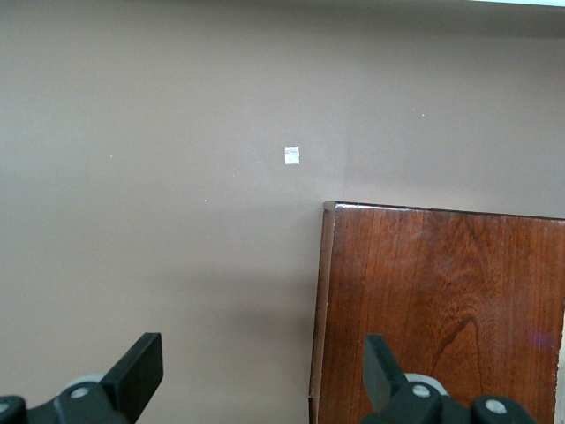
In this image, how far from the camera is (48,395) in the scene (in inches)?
23.75

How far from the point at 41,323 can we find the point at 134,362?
0.622 meters

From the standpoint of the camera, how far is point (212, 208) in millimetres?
586

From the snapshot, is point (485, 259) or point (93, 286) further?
point (93, 286)

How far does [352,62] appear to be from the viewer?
57.1 centimetres

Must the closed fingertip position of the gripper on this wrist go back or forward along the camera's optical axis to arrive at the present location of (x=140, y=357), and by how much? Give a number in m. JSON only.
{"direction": "back", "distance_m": 0.035}

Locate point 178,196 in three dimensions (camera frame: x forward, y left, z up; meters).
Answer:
(0.587, 0.183, 0.033)

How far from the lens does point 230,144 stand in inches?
22.90

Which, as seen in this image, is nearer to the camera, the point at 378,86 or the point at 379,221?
the point at 379,221

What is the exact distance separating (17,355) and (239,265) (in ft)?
1.414

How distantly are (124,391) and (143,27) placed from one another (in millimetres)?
629

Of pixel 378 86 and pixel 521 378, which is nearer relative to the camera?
pixel 521 378

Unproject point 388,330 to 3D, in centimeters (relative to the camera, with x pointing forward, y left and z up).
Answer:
(37.2, -11.3, -12.5)

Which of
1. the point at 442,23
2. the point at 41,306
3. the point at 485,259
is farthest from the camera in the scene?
the point at 41,306

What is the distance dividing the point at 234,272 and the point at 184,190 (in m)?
0.165

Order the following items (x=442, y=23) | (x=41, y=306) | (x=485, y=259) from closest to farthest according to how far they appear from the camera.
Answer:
1. (x=485, y=259)
2. (x=442, y=23)
3. (x=41, y=306)

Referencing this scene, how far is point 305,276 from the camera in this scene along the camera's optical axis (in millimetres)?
583

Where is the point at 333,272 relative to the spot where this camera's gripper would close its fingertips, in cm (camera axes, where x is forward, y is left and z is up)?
(20.8, -6.2, 0.1)

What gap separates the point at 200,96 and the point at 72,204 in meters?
0.292

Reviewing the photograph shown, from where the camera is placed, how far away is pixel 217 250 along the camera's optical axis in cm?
58.7

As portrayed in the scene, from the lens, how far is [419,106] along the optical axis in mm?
570

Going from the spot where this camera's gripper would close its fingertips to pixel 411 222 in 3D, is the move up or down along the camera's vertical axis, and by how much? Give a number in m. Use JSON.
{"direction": "up", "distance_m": 0.056}

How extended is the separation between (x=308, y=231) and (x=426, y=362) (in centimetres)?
27.4

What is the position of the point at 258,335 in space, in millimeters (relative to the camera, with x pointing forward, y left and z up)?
(588, 47, -205)

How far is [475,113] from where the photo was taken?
56.8 cm

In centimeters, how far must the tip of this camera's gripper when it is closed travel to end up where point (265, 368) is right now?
47.0

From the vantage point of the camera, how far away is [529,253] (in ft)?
1.198
